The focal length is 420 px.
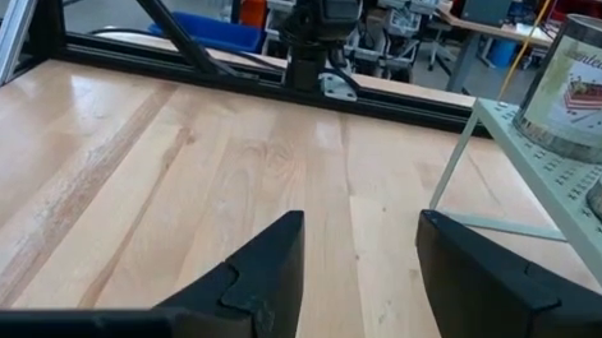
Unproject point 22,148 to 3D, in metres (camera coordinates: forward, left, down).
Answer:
(0.408, 0.270, -0.020)

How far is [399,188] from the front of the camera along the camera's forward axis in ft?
1.527

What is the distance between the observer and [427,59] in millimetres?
3550

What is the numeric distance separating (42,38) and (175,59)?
0.177m

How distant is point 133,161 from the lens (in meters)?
0.421

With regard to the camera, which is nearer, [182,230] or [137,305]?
[137,305]

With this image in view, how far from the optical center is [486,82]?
3540 millimetres

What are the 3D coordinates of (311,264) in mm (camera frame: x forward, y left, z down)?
(345, -9, 80)

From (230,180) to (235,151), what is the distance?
5.8 cm

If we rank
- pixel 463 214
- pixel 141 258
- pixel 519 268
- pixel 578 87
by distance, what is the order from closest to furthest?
1. pixel 519 268
2. pixel 578 87
3. pixel 141 258
4. pixel 463 214

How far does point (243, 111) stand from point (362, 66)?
69.04 inches

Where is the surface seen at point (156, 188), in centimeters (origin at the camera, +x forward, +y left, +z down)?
(39.3, 13.5, 1.8)

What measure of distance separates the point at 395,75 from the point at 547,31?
0.852 meters

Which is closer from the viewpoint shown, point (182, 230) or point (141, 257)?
point (141, 257)

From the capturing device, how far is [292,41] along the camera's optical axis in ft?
1.882

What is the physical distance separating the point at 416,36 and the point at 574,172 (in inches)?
78.31

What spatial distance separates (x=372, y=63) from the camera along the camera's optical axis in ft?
7.116

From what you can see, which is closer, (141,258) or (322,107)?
(141,258)

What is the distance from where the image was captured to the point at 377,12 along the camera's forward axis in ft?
6.726

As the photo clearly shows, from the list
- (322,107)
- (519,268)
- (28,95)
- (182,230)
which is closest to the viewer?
(519,268)

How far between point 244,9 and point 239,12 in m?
0.034

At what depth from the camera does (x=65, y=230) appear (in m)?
0.332

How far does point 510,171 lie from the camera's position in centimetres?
54.5
